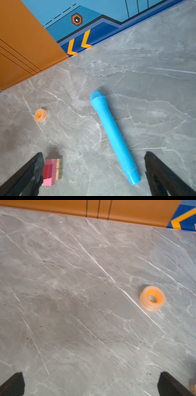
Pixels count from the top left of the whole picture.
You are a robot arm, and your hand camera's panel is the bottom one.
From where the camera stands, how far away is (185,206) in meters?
0.44

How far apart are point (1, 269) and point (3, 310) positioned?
10.0 centimetres

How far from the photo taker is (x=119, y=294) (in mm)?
320

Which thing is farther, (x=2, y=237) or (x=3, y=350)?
(x=2, y=237)

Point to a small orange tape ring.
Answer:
(152,297)

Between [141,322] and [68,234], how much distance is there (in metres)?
0.29

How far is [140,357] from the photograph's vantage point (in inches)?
10.33

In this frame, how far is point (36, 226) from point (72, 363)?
1.163 ft

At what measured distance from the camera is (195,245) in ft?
1.43

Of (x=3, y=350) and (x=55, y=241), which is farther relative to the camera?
(x=55, y=241)

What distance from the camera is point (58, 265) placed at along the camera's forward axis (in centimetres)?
33.5

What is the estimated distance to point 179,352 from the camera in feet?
0.91

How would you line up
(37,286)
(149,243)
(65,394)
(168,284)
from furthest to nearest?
1. (149,243)
2. (168,284)
3. (37,286)
4. (65,394)

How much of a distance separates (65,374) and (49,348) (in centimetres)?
5.1

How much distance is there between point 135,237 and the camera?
0.42 meters

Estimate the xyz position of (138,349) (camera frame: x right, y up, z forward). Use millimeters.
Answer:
(76, -93, 268)

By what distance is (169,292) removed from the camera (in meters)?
0.34

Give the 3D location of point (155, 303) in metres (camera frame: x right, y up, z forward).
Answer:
(0.123, -0.011, 0.301)
